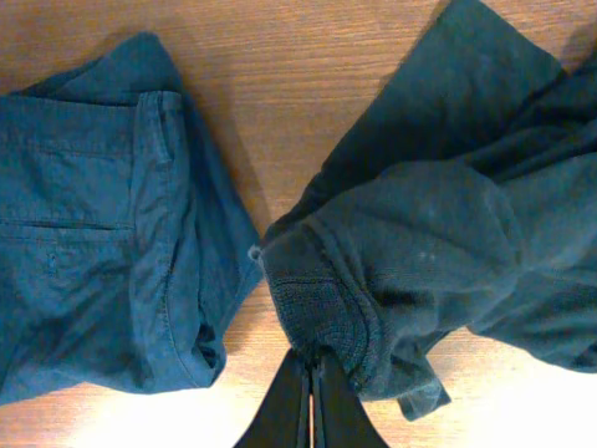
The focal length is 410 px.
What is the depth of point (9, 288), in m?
0.31
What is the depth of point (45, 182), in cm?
31.2
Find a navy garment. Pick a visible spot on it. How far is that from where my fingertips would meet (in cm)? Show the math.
Where the fingertips would meet: pixel (311, 367), depth ≈ 9.5 cm
Navy garment: pixel (88, 274), depth ≈ 31.4 cm
Ahead = object depth - fingertip depth = 31.4 - 9.5 = 21.9 cm
Right of the fingertips ≈ -17.7 cm
Down from the fingertips ≈ 0.5 cm
Total distance = √(ahead² + right² + down²) = √(21.9² + (-17.7)² + 0.5²) = 28.2 cm
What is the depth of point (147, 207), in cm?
28.8
